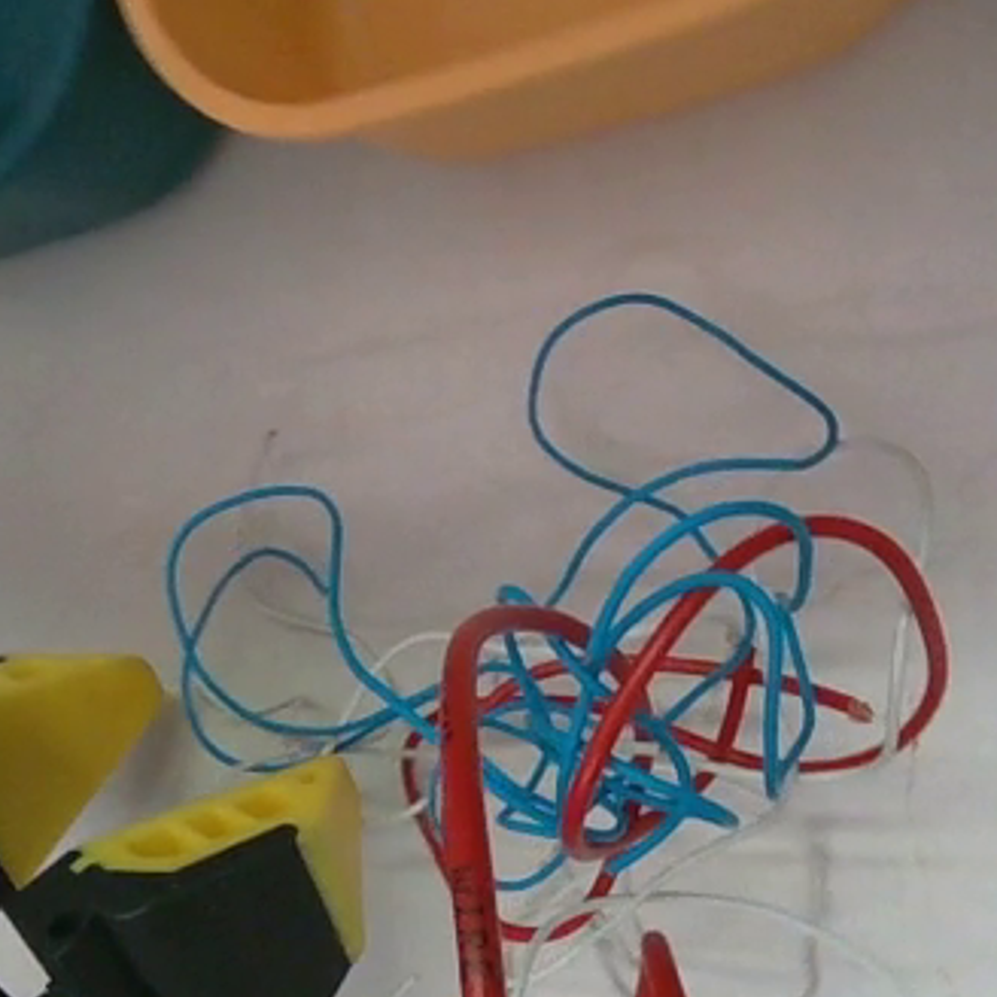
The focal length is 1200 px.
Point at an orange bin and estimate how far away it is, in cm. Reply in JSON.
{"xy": [621, 50], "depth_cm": 19.2}
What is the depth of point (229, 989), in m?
0.212
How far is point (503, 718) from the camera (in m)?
0.272
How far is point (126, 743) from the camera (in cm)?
30.5
